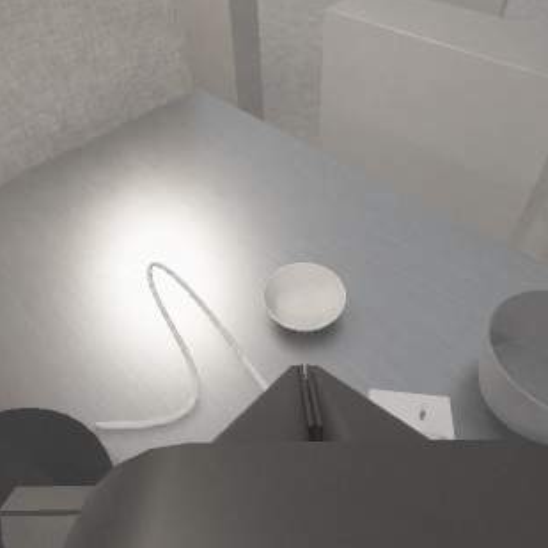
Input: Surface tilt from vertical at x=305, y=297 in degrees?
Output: 90 deg
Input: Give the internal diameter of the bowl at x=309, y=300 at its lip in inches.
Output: 4 inches
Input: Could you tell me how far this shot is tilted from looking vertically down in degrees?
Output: 40 deg
